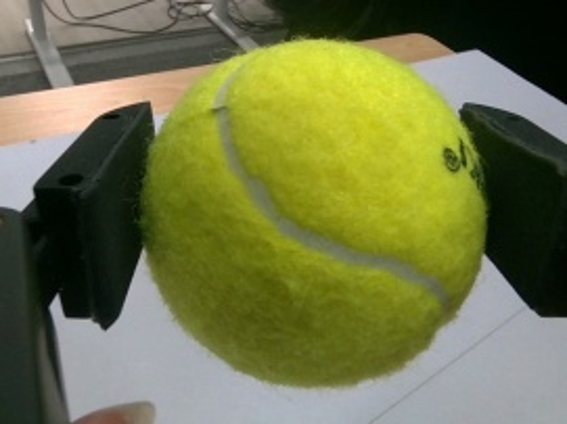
Q: Edge to edge, how wide is the fuzzy yellow-green tennis ball at <314, 209>?
A: 5.5 cm
